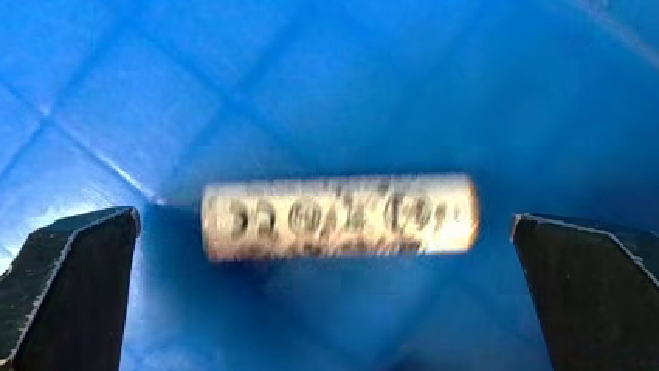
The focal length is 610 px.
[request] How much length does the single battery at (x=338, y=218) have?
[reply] Probably 4.7 cm.
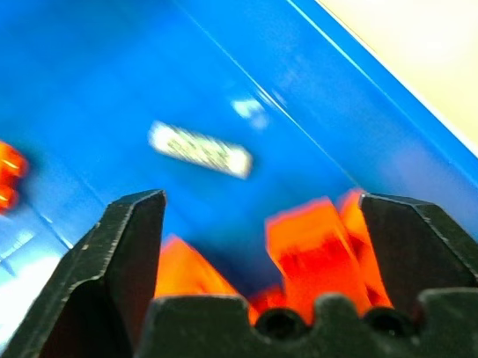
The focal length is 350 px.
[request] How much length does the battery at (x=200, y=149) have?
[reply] Probably 5.3 cm.
